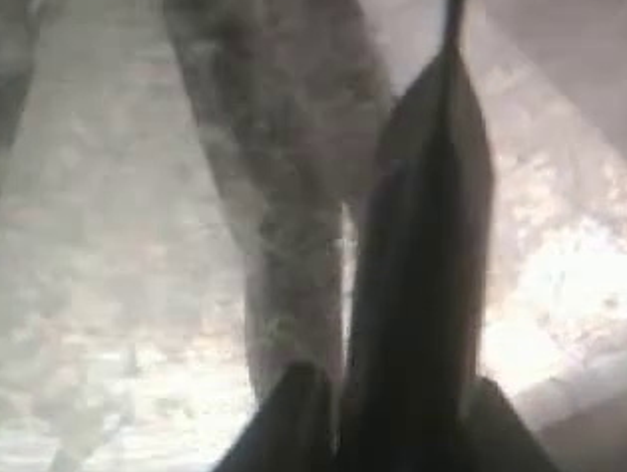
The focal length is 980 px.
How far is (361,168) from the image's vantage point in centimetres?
12.2

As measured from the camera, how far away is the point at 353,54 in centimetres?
11.2

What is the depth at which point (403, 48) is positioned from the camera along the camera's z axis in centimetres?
11.3

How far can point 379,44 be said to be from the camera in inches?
4.39

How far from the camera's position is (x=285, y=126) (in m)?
0.117

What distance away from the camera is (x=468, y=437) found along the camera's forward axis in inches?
3.72
